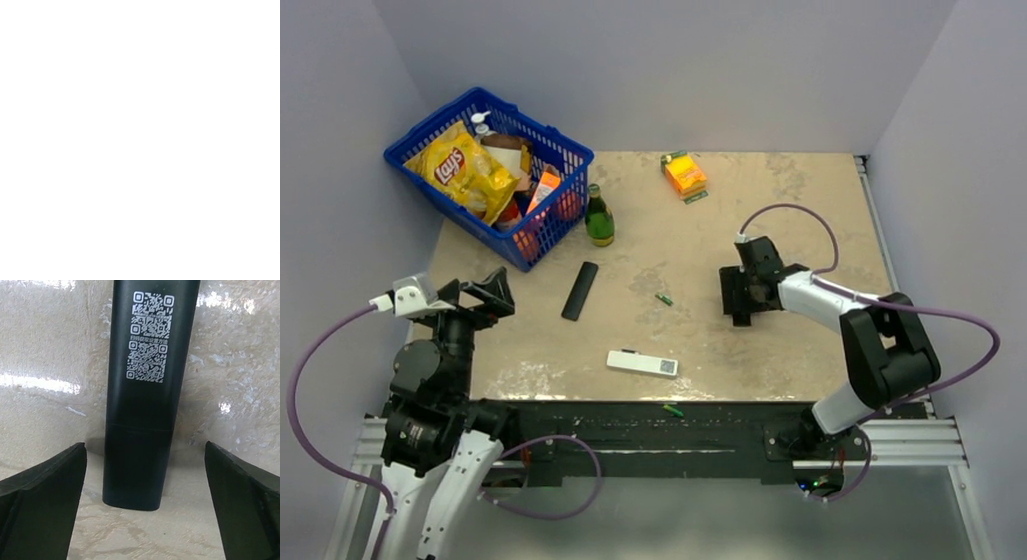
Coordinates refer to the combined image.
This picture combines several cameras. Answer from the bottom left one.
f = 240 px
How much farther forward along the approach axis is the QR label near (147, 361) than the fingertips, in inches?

0.5 inches or so.

